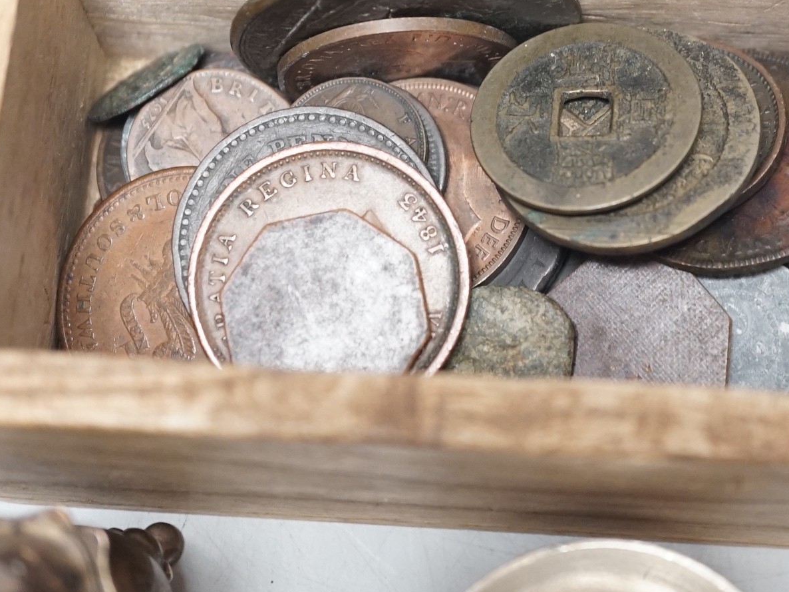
Query: How long is the tarnished silver coin at (328, 194), as best you can tell? A rough figure will do.
Result: Approximately 3 centimetres.
Query: How far do you reckon the silver coin at (268, 146) is from the pile of coins at (495, 194)? A rough figure will do.
Result: Approximately 3 centimetres.
